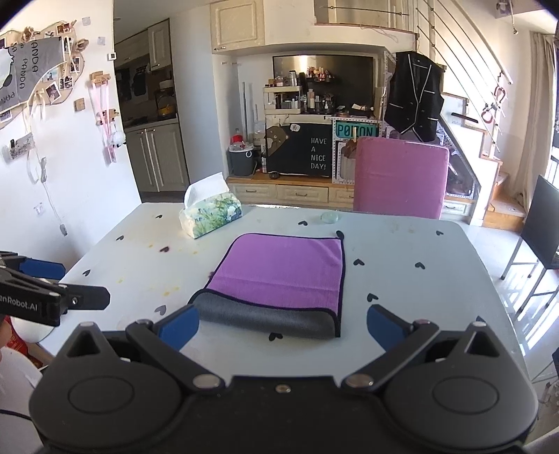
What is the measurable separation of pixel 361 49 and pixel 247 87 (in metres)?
1.223

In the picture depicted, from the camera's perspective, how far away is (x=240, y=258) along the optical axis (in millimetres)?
632

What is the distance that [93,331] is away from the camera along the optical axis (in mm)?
68

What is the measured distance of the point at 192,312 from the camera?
4.60 inches

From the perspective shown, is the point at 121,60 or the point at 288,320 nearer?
the point at 288,320

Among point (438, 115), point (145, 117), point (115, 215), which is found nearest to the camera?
point (115, 215)

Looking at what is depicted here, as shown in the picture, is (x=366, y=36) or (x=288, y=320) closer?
(x=288, y=320)

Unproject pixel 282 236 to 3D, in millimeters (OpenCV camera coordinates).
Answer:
(-7, -17, 704)

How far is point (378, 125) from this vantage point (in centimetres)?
187.6

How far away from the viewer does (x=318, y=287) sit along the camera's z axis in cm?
54.3

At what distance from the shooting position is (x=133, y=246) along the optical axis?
696mm

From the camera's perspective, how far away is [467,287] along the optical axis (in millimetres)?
504

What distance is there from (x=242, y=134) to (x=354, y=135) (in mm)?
1187

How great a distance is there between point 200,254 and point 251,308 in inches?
10.02

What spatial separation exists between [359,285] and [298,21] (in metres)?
2.015

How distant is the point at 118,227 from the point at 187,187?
1.962 metres

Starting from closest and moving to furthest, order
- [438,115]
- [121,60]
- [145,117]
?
[438,115], [121,60], [145,117]

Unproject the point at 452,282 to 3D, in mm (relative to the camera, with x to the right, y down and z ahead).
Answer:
(402, 95, 523)

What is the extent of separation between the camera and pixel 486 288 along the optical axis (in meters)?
0.489

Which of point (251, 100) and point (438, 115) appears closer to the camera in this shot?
point (438, 115)

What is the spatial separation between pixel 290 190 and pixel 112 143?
1604 mm

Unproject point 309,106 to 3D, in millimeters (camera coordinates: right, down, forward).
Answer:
(214, -1167, 2012)

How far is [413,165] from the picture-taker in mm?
1756
